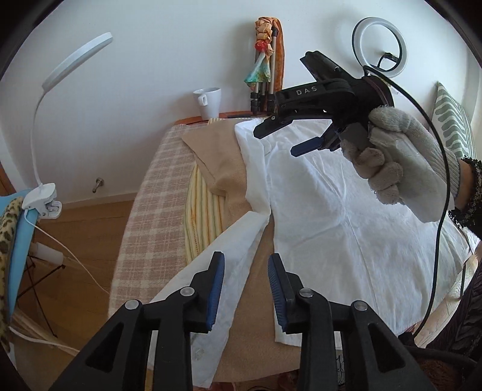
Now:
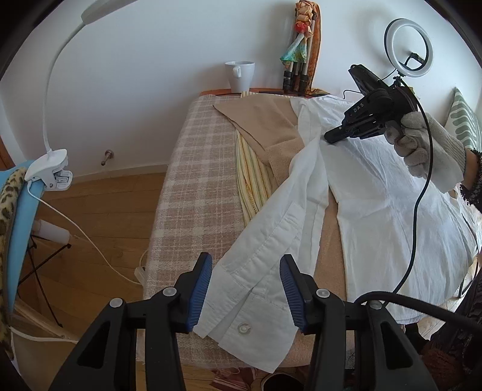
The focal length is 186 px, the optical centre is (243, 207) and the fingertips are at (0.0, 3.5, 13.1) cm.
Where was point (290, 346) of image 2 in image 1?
[216, 367]
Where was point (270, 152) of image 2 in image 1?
[219, 182]
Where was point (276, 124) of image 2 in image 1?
[229, 152]
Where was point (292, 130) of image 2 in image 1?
[241, 157]
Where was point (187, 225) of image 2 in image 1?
[141, 251]
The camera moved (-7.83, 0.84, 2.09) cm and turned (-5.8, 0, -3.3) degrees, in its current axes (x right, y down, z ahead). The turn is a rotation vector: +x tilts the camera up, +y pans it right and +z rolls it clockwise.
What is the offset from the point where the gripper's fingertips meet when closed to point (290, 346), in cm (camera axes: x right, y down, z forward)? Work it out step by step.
In image 1: (216, 367)
Lens distortion: too large to triangulate
Depth ≈ 12.2 cm
Right of the camera ≈ 4.0 cm
Down from the camera ≈ 11.8 cm
Offset = (right, down, depth) - fingertips = (4.0, 11.8, 12.2) - (0.0, 3.5, 13.1) = (4.0, 8.3, -0.9) cm
Between the fingers? no
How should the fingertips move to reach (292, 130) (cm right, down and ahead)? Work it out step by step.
In image 1: (241, 157)
Lens distortion: too large to triangulate
Depth ≈ 28.1 cm
Right of the camera ≈ 8.1 cm
Down from the camera ≈ -12.8 cm
Offset = (right, down, depth) - fingertips = (8.1, -12.8, 28.1) - (0.0, 3.5, 13.1) = (8.1, -16.3, 15.0) cm
Between the fingers? no
